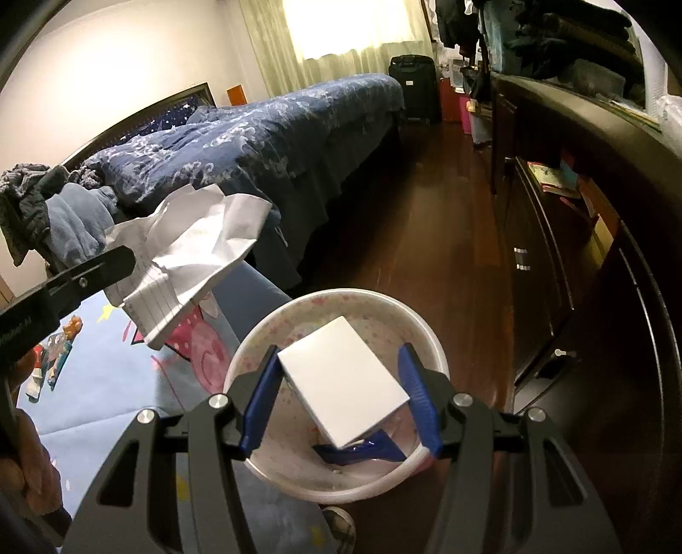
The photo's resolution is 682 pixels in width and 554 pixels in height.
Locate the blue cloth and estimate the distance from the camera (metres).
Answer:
(128, 384), 0.160 metres

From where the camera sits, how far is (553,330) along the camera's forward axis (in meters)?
0.32

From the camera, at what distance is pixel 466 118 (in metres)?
1.71

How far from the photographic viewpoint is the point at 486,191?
3.738 ft

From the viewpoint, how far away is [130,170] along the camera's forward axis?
62.6cm

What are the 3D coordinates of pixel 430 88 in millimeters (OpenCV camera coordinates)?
(842, -1855, 1874)

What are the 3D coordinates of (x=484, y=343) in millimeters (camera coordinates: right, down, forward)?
(388, 163, 624)

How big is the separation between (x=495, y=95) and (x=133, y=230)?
1257 mm

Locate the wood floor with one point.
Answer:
(426, 239)

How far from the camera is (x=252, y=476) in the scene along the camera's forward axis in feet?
0.69

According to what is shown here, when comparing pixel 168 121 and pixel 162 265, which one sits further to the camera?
pixel 168 121

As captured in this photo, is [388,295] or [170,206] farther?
[388,295]

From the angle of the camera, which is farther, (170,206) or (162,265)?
(170,206)

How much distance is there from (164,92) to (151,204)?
2.35 meters

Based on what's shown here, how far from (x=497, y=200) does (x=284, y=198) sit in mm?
1000

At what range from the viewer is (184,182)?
20.69 inches

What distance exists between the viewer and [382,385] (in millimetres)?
98

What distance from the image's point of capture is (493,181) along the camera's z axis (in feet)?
3.51

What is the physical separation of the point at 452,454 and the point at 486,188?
1.42 metres
